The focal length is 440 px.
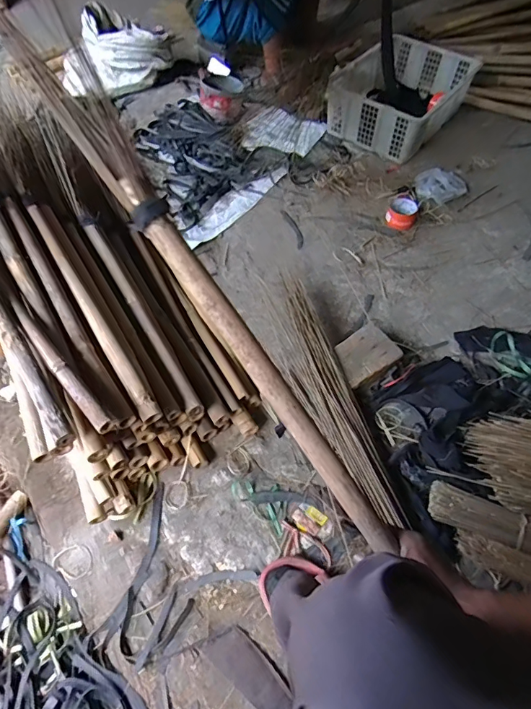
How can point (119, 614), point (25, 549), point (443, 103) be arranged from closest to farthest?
point (119, 614) → point (25, 549) → point (443, 103)

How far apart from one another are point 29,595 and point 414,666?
77.7 cm

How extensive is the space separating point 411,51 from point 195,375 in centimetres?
129.4

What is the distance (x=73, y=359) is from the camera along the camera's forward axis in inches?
28.99

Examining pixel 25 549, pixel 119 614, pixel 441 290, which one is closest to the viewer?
pixel 119 614

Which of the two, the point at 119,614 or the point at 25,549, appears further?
the point at 25,549

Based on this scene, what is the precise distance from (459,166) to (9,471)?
4.660 ft

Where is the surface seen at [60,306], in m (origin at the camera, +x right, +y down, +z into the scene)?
(-0.366, -0.086, 0.792)

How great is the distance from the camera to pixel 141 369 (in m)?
0.782

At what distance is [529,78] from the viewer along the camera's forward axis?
1.434 metres

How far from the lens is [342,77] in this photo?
1.314 meters

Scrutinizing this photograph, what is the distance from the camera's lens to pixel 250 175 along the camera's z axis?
130.6 centimetres

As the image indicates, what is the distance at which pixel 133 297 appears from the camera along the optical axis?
90.5 centimetres

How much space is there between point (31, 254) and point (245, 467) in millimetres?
572

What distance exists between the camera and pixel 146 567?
743 mm

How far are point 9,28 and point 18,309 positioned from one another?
219.1 centimetres

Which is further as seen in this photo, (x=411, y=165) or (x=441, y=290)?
(x=411, y=165)

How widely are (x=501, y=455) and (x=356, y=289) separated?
19.31 inches

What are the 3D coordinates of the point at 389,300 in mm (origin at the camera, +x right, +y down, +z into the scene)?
(298, -130, 1068)

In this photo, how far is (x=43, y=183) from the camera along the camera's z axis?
3.331ft

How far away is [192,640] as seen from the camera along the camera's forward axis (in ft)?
2.288

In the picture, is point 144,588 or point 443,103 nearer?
point 144,588

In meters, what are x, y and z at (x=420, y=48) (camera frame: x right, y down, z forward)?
(0.491, -0.965, 1.399)
